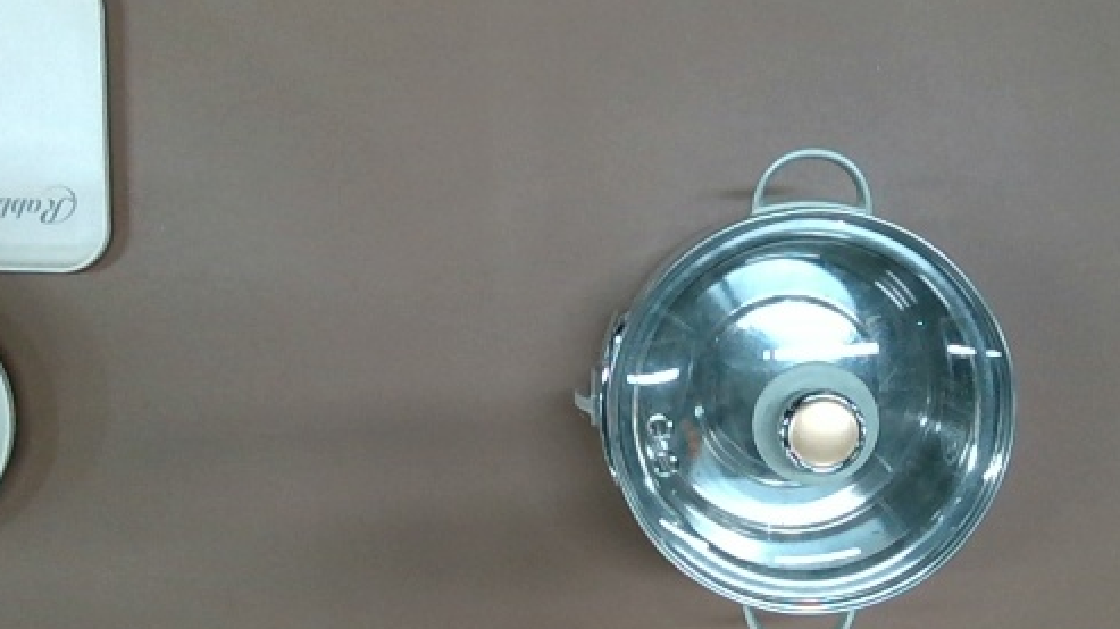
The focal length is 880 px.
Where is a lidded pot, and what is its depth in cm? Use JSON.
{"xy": [805, 403], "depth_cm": 47.9}
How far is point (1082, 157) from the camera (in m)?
0.636
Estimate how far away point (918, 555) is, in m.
0.541
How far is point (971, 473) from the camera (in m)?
0.541
